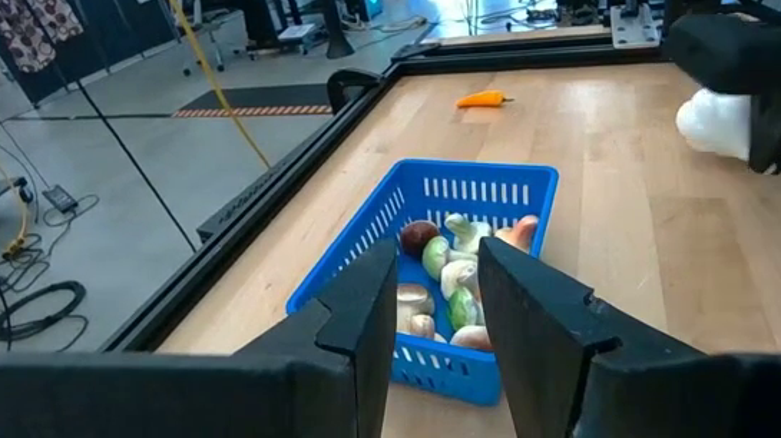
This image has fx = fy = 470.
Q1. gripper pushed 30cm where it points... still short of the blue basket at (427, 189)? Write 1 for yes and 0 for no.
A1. 0

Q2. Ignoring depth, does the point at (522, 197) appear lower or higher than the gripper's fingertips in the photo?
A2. higher

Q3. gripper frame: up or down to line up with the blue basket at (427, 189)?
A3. down

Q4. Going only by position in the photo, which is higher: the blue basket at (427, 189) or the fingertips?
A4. the blue basket at (427, 189)

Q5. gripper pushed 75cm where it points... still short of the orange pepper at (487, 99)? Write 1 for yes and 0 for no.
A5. 0

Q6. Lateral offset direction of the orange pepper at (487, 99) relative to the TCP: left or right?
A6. right

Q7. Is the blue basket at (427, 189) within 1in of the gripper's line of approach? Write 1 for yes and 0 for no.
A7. 0

